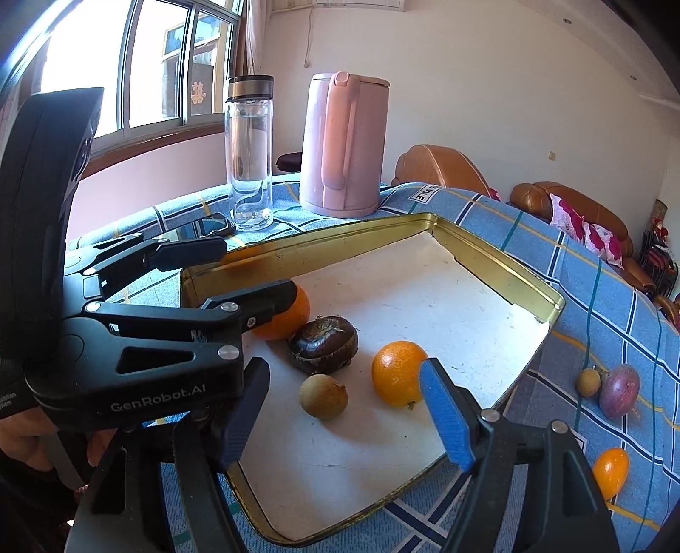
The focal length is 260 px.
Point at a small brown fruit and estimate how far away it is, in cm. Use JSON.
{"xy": [324, 397], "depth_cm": 12.7}
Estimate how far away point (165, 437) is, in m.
0.061
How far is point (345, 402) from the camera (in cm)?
13.4
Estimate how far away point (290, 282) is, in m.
0.134
